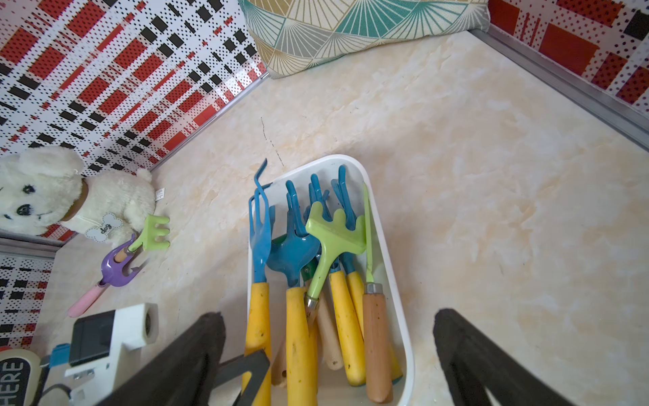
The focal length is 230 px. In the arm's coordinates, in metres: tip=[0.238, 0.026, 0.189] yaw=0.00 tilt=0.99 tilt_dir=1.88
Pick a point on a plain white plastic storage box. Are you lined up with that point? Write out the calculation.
Plain white plastic storage box: at (334, 392)
Going straight down, the gripper lands at: (392, 325)
Offset right in the image: about -0.068 m
Offset up in the image: about -0.058 m
Image right, in the arm's axes = (cos(yaw), sin(yaw)) = (cos(0.00), sin(0.00)) = (1.000, 0.000)
Image up, in the arm's axes = (-sin(yaw), cos(yaw)) = (0.000, 1.000)
Move = offset right * image right + offset up * image up = -0.068 * (1.000, 0.000) + (-0.058) * (0.000, 1.000) = (-0.068, -0.058) m
Target = tip + move = (0.238, 0.026) + (-0.068, -0.058) = (0.170, -0.032) m
Distance to move = sqrt((-0.068)^2 + (-0.058)^2) = 0.089 m
Lined up (within 0.02 m)? 0.089 >= 0.02, so no
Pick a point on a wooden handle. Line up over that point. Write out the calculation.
Wooden handle: at (377, 336)
Going straight down, the gripper lands at: (392, 325)
Offset right in the image: about -0.013 m
Offset up in the image: about -0.008 m
Image right, in the arm's axes = (cos(yaw), sin(yaw)) = (cos(0.00), sin(0.00)) = (1.000, 0.000)
Image up, in the arm's axes = (-sin(yaw), cos(yaw)) = (0.000, 1.000)
Move = offset right * image right + offset up * image up = -0.013 * (1.000, 0.000) + (-0.008) * (0.000, 1.000) = (-0.013, -0.008) m
Target = tip + move = (0.238, 0.026) + (-0.013, -0.008) = (0.225, 0.018) m
Distance to move = sqrt((-0.013)^2 + (-0.008)^2) = 0.015 m
Lined up before moving (within 0.02 m)? 0.015 < 0.02, so yes
